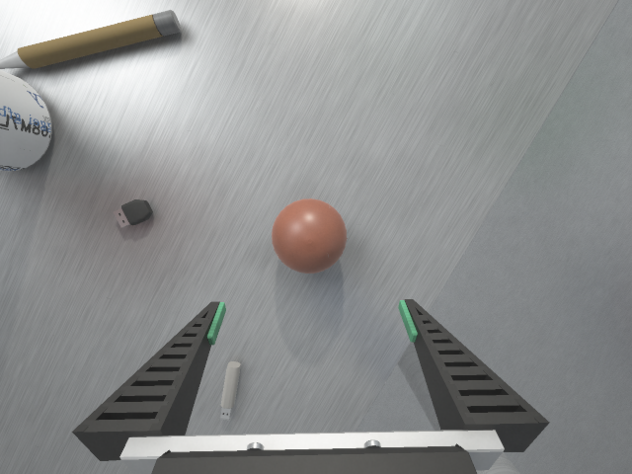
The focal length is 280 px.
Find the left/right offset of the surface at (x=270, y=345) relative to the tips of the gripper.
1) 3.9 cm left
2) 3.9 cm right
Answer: 1) 3.9 cm left
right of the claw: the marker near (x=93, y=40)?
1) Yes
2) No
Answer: 2) No
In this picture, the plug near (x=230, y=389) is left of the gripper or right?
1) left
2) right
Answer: 1) left
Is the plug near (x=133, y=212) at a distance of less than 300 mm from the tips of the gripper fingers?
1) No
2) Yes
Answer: 2) Yes
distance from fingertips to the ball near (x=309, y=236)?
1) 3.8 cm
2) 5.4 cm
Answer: 2) 5.4 cm
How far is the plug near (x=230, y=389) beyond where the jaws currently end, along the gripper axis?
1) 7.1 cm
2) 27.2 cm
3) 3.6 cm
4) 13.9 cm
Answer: 3) 3.6 cm
